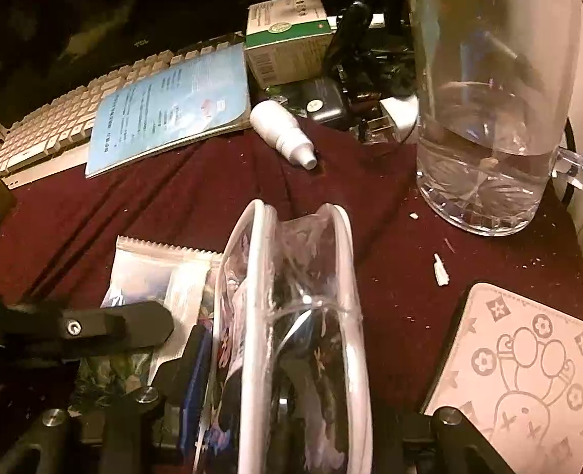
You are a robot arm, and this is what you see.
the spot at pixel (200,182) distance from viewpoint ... 7.7in.
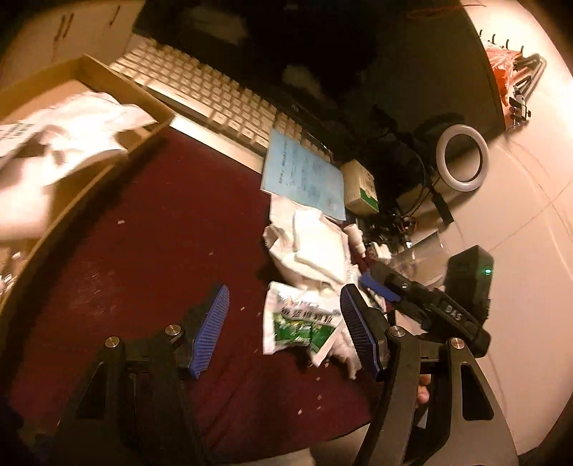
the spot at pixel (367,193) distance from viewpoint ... 17.4in.
